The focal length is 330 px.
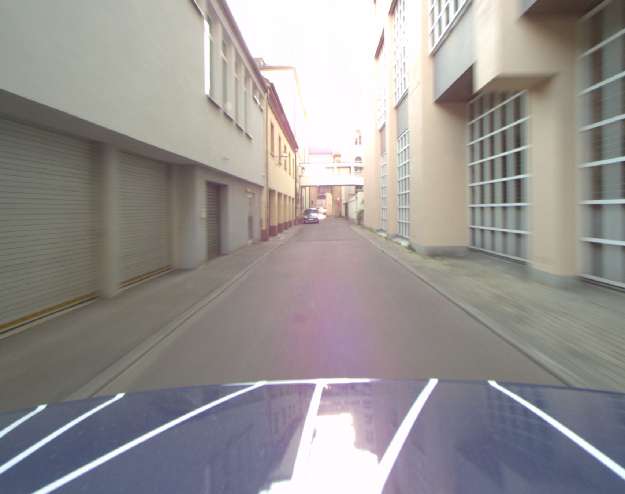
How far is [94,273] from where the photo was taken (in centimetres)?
571

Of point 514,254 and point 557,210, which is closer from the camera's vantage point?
point 557,210

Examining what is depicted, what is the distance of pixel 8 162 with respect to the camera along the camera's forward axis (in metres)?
4.14

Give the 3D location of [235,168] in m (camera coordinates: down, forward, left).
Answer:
(-2.67, 11.12, 2.58)

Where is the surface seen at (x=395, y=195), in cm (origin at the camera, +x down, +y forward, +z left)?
(-236, 1485, -382)

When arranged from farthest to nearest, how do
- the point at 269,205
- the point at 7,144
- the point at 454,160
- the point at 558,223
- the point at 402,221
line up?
1. the point at 269,205
2. the point at 402,221
3. the point at 454,160
4. the point at 558,223
5. the point at 7,144

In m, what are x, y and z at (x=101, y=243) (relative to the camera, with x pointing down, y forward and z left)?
(-0.08, 5.68, 3.49)

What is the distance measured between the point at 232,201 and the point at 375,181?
10.2 meters

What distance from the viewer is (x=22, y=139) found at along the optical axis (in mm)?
4297

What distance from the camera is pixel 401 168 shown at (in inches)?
553

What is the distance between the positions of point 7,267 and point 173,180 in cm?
438

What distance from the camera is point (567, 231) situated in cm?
541

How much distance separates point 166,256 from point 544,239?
808 centimetres

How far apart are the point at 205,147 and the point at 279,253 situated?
5.43m

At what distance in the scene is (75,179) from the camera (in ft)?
17.3

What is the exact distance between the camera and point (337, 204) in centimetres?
6052

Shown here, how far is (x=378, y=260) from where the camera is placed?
10.6 meters

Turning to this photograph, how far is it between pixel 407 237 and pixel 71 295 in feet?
36.0

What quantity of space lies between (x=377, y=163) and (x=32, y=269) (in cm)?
1704

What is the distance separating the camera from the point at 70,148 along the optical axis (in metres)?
5.07

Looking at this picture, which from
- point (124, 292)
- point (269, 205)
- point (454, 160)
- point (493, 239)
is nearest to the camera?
point (124, 292)

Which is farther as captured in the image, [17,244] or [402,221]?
[402,221]

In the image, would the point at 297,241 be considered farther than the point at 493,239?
Yes
